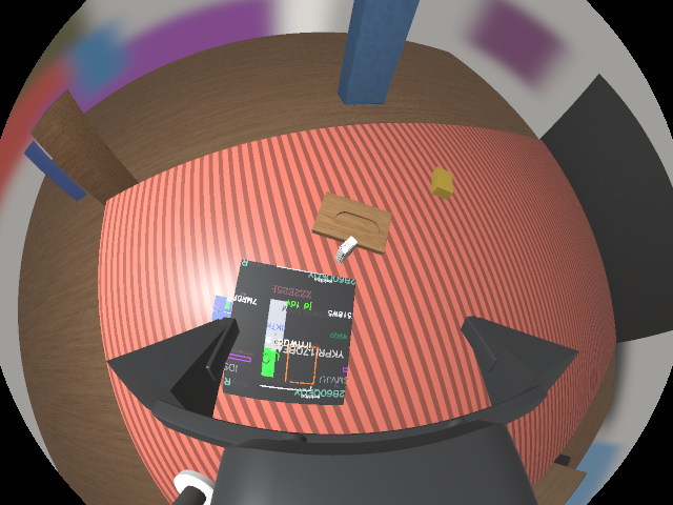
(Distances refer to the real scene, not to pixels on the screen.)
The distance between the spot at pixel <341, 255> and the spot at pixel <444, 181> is 27cm.
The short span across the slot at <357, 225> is 4cm.
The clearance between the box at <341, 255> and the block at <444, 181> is 22cm.
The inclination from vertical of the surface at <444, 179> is 90 degrees.
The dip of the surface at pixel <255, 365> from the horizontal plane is 9 degrees.
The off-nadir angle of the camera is 20 degrees.
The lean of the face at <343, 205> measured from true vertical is 90 degrees.
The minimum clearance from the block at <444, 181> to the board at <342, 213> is 12cm.
